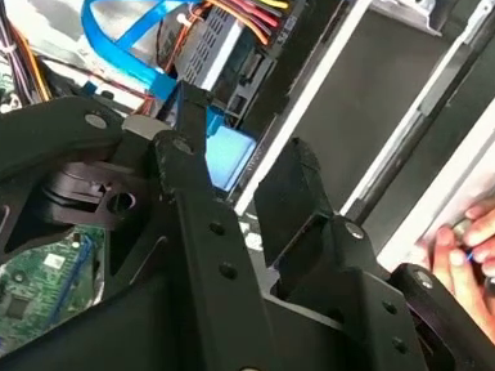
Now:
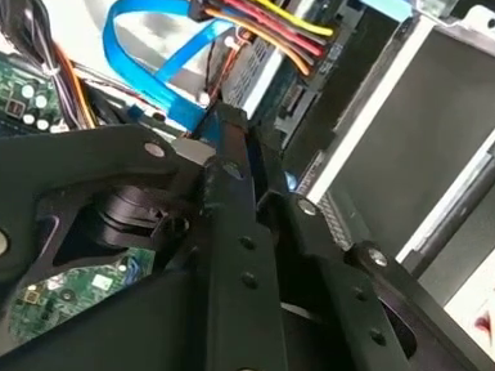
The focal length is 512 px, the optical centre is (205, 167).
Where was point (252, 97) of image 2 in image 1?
[215, 66]
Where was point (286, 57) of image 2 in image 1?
[245, 28]
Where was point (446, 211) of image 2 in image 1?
[384, 163]
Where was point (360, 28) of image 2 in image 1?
[310, 2]
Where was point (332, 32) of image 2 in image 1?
[287, 6]
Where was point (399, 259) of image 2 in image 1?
[346, 208]
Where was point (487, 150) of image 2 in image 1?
[417, 107]
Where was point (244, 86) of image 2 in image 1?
[203, 58]
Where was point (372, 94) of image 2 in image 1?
[320, 62]
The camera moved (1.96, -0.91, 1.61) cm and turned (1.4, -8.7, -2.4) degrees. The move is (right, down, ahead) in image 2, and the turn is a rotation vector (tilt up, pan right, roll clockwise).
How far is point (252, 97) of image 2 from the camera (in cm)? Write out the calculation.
Match in image 1: (215, 66)
Lens distortion: small
With the camera's turn undone = (215, 66) rotated by (-1.4, 8.7, 2.4) degrees = (297, 80)
Disparity in x = 297 − 252 = 45 px
Pixels from centre = 297 − 205 = 92 px
Depth = (focal length × move right − pixels from centre × move ahead) / disparity = (512 × 1.96 − 92 × 1.61) / 45 = (1003.52 − 148.12) / 45 = 855.4 / 45 = 19.0 cm
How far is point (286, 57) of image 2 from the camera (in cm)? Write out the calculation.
Match in image 1: (245, 28)
Lens distortion: small
With the camera's turn undone = (245, 28) rotated by (-1.4, 8.7, 2.4) degrees = (330, 42)
Disparity in x = 330 − 286 = 44 px
Pixels from centre = 330 − 205 = 125 px
Depth = (focal length × move right − pixels from centre × move ahead) / disparity = (512 × 1.96 − 125 × 1.61) / 44 = (1003.52 − 201.25) / 44 = 802.27 / 44 = 18.2 cm
